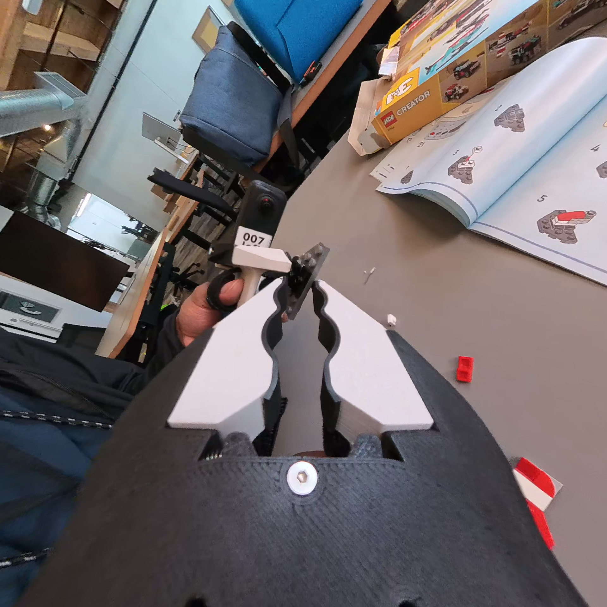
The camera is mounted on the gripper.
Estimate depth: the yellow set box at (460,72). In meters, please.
About 0.260 meters.
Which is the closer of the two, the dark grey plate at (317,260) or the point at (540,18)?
The dark grey plate at (317,260).
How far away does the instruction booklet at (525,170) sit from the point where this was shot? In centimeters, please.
About 19.2 centimeters.
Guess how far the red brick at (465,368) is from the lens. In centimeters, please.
About 17.0 centimeters.
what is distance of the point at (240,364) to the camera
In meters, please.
About 0.080 meters.
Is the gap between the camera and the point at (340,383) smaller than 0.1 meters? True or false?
True.
